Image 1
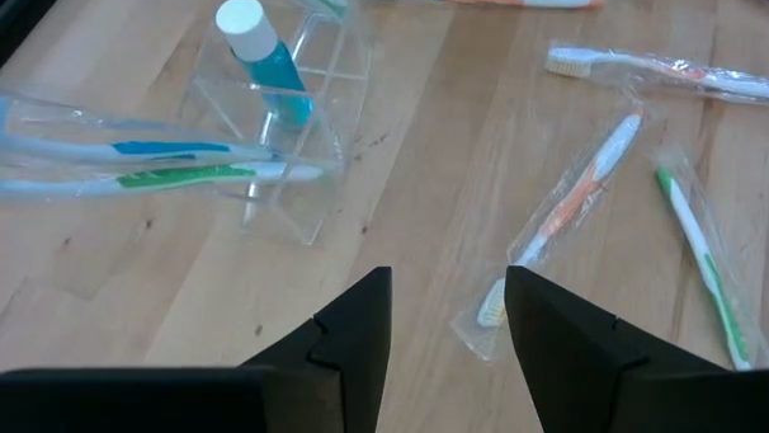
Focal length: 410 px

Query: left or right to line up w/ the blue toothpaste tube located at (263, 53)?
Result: Left
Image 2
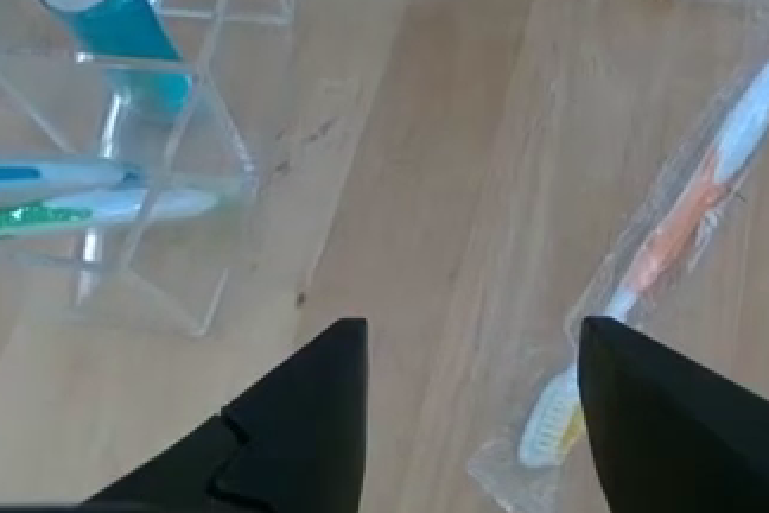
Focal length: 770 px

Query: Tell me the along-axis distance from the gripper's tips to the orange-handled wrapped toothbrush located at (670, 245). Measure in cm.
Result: 14.5 cm
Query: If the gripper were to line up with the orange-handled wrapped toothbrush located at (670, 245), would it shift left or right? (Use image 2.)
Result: Right
